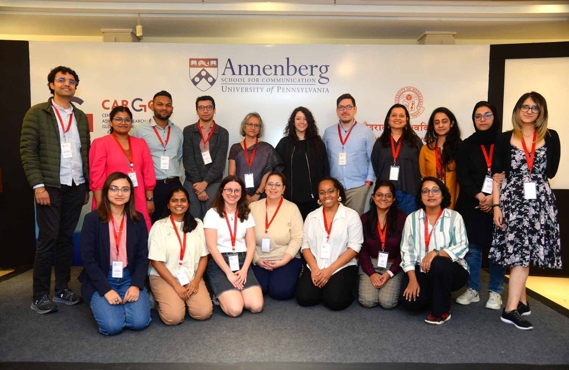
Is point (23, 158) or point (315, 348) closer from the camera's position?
point (315, 348)

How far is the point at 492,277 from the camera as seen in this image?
3381mm

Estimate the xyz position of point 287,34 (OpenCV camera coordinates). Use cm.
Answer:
(4, -195, 530)

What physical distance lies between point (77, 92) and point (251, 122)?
220cm

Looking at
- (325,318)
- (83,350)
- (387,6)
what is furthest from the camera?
(387,6)

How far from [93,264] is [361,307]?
2019 mm

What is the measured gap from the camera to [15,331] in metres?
2.72

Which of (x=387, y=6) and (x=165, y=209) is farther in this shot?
(x=387, y=6)

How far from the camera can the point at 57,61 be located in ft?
15.0

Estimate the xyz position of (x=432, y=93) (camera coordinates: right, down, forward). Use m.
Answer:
(1.69, -1.05, 4.69)

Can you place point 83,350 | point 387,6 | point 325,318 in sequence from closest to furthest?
point 83,350
point 325,318
point 387,6

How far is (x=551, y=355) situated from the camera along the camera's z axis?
2.44 meters

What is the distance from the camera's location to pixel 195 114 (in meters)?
4.68

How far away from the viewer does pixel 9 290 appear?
362 cm

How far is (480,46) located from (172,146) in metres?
3.58

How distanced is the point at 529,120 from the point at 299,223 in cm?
186

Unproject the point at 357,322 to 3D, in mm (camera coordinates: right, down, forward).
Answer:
(521, 991, 2936)

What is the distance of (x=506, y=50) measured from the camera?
460cm

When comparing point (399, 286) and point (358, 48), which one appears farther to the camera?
point (358, 48)

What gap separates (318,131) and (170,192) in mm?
1935

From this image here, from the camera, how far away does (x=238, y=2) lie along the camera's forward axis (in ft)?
14.5

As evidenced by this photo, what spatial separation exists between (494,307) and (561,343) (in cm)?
63

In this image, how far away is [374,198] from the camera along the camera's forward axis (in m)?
3.34
